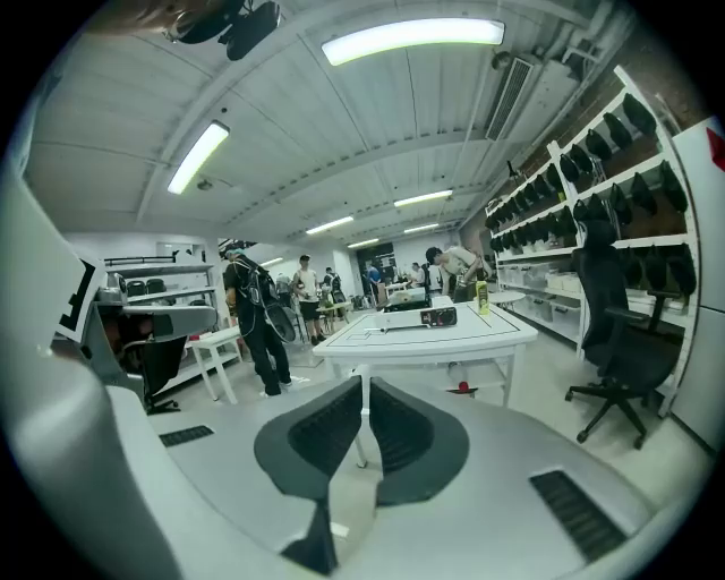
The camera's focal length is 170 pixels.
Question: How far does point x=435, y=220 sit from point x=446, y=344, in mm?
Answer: 5373 mm

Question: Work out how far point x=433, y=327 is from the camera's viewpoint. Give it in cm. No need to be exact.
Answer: 70 cm

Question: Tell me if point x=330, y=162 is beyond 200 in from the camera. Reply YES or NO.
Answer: NO

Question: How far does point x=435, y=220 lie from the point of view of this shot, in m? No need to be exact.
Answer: 4.94 m

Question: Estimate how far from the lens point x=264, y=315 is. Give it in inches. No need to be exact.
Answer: 68 in

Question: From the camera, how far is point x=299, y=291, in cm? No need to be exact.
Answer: 317 cm

